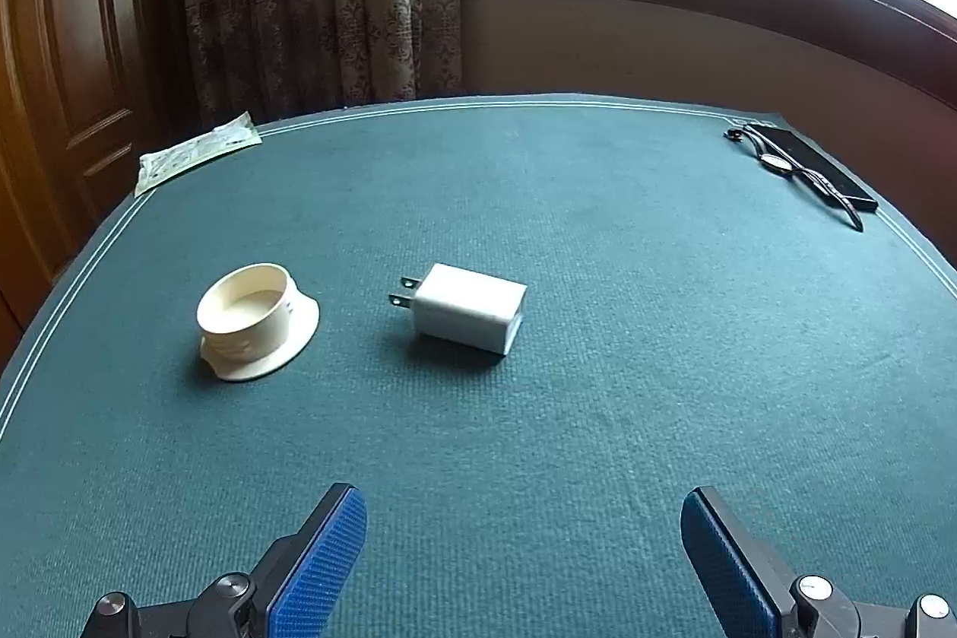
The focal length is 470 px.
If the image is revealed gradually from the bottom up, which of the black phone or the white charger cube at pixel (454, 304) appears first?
The white charger cube.

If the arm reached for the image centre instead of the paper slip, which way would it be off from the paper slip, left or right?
Right.

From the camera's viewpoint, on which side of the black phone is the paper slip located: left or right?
Left.

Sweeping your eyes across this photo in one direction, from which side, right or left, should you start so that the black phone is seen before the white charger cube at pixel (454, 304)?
Right.

